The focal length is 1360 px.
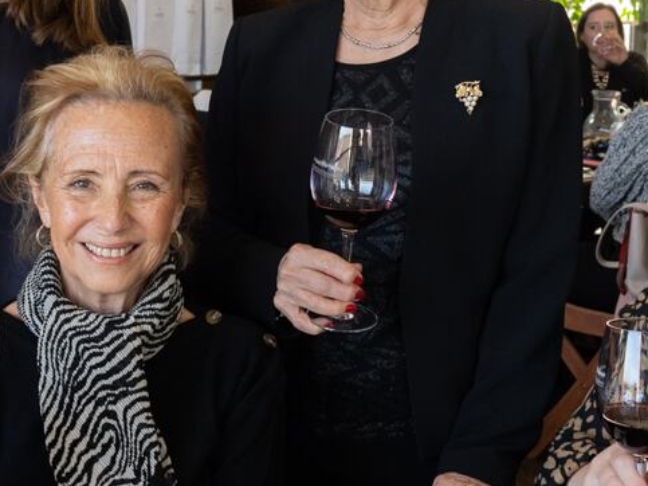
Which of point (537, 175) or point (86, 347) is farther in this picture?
point (537, 175)

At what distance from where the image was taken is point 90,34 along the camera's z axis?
235 centimetres

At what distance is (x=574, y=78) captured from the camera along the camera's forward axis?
217cm

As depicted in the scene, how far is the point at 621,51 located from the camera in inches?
305

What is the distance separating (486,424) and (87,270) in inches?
25.1

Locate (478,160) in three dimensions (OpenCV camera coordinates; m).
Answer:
(0.23, -0.13, 2.10)

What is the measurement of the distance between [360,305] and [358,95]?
38cm

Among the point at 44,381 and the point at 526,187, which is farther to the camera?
the point at 526,187

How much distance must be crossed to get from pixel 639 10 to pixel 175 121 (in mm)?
8948

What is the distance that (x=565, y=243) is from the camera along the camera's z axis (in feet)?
7.06

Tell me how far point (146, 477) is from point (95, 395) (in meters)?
0.13

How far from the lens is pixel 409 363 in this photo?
2.10 metres

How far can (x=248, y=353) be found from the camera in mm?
1972

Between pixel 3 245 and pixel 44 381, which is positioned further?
pixel 3 245

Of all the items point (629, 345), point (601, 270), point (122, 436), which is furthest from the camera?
point (601, 270)

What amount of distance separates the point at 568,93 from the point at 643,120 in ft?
8.94

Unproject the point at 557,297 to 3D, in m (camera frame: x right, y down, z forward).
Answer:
(0.36, 0.08, 2.13)

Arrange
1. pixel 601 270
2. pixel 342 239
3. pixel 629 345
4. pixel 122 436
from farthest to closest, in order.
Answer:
1. pixel 601 270
2. pixel 342 239
3. pixel 122 436
4. pixel 629 345

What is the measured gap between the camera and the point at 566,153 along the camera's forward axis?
2.17 meters

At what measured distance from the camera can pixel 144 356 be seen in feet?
6.11

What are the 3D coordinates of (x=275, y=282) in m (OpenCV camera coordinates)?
(-0.07, 0.06, 2.03)

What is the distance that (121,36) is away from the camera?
2.56 meters

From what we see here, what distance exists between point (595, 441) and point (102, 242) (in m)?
0.71
